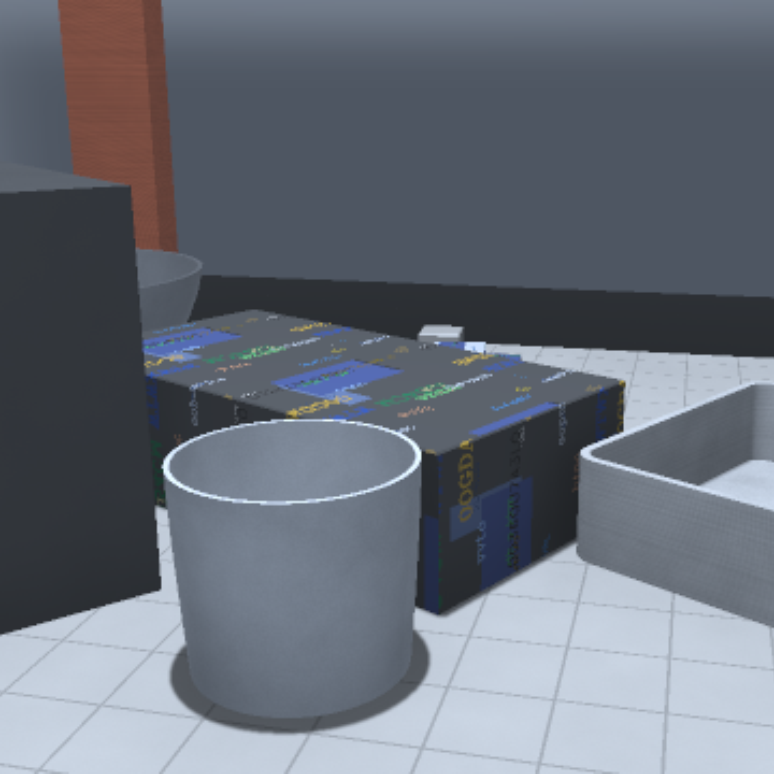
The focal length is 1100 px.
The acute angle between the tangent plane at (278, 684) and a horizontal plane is 86 degrees.
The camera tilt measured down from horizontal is 16 degrees.
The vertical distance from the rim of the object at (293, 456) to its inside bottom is 68 millimeters.
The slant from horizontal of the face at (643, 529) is 90 degrees.
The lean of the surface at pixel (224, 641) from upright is 4 degrees.
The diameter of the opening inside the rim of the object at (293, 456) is 78 millimeters.
